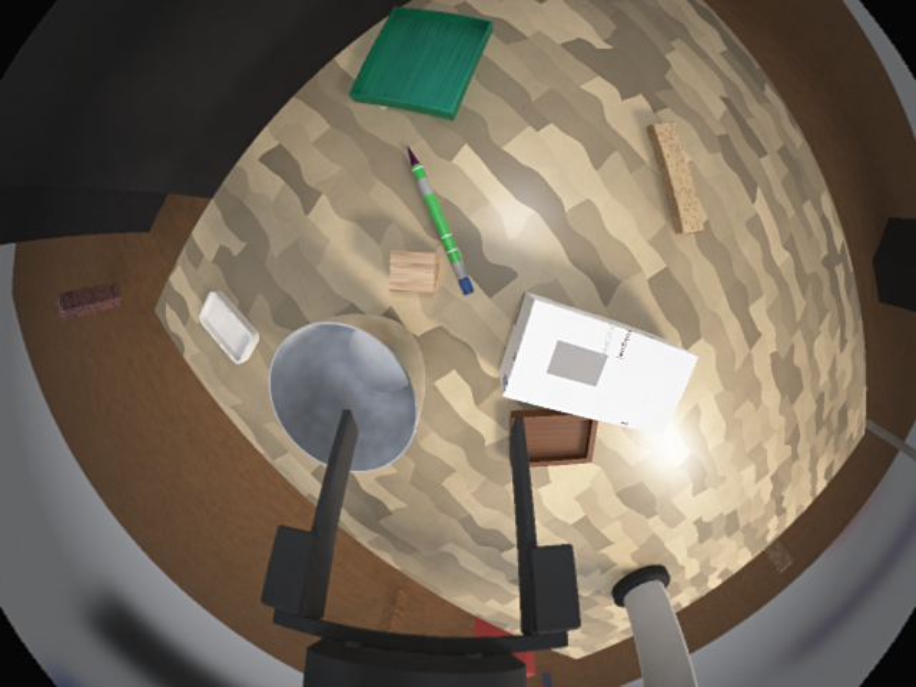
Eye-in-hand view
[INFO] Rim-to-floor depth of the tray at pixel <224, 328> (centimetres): 0.8
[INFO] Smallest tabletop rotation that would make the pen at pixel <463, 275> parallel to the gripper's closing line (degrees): 66
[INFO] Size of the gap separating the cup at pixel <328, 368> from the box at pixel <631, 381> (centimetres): 5.3
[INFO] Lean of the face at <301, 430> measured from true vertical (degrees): 2
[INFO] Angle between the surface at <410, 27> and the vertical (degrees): 90
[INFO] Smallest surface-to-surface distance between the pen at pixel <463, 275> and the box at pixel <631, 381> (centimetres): 3.8
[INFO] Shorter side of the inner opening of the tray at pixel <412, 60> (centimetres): 8.7
